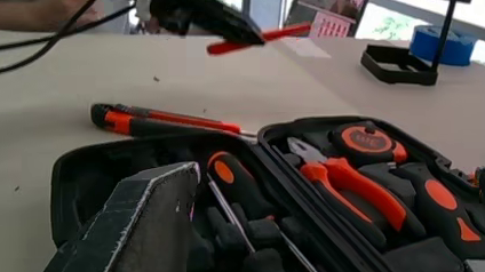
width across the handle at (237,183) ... 2.3 centimeters.
